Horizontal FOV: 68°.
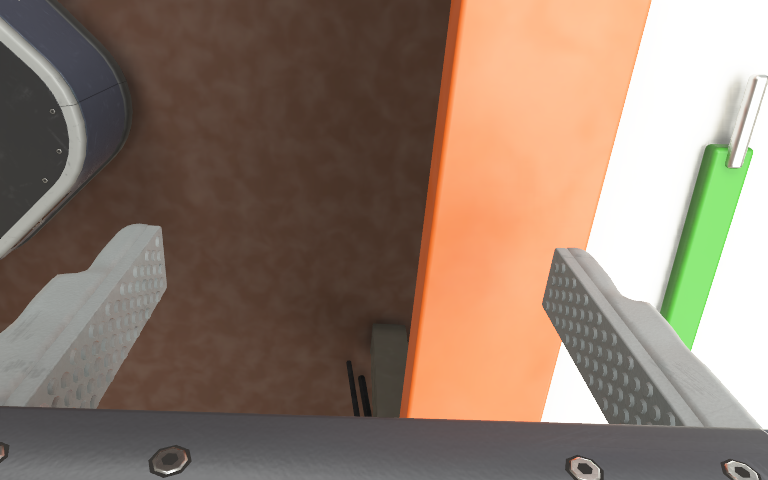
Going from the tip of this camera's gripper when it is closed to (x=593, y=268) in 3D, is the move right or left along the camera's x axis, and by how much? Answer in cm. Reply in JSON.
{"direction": "right", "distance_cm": 6.3}

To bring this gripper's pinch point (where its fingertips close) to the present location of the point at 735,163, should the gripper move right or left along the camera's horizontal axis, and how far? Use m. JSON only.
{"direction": "right", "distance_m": 0.138}

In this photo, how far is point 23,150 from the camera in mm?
758

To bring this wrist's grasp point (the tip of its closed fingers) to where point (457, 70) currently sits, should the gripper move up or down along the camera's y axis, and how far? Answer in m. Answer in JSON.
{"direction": "up", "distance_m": 0.062}

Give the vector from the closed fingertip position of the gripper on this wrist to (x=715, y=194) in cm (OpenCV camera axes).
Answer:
(13.6, -2.6, 5.6)

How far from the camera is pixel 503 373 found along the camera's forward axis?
235 millimetres

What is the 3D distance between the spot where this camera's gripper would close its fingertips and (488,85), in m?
0.07

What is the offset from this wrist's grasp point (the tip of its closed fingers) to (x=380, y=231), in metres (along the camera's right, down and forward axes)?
(0.000, -0.024, 0.945)

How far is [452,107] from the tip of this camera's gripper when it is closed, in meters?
0.06

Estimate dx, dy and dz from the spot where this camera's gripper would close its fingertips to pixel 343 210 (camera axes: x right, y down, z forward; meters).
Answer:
(-0.071, -0.065, 0.923)

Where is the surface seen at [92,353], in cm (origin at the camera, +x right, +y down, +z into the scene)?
(-5.9, 2.3, 11.4)

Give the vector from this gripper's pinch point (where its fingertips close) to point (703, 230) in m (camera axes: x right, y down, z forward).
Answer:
(0.135, -0.012, 0.063)

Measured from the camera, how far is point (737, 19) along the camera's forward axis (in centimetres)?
20.0

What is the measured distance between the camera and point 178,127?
100.4 centimetres

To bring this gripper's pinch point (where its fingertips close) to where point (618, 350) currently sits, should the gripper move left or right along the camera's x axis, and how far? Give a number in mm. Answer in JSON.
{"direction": "right", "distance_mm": 58}

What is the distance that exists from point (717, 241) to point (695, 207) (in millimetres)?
18

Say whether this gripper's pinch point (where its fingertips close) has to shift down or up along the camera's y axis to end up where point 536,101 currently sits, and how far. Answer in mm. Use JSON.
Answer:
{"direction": "up", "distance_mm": 54}

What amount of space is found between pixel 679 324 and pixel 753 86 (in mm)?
102

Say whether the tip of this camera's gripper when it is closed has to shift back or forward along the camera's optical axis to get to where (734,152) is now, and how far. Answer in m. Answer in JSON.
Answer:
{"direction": "forward", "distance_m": 0.047}
